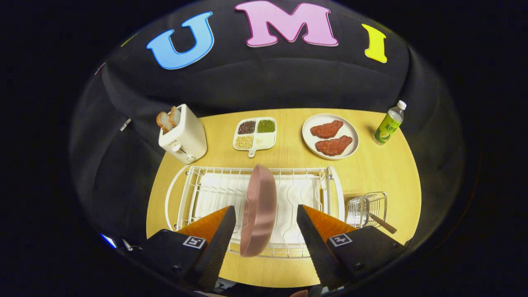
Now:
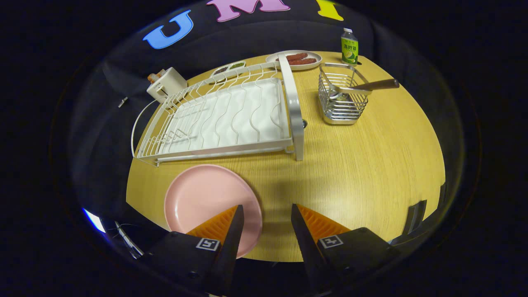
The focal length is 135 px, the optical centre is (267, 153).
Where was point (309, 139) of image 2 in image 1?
hidden
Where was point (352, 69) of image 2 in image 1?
[384, 202]
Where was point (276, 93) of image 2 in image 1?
[312, 196]
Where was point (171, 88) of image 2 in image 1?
[190, 146]
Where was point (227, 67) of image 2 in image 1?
[254, 122]
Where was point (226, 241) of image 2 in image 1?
on the gripper
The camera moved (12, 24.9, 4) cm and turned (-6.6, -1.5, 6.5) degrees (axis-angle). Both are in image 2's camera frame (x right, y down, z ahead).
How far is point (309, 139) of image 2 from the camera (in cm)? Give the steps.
Match in image 1: hidden, so can't triangulate
Estimated depth: about 23.3 cm
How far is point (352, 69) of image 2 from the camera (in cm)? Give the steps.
Match in image 1: (384, 202)
Lens distortion: too large to triangulate
Estimated depth: about 16.0 cm
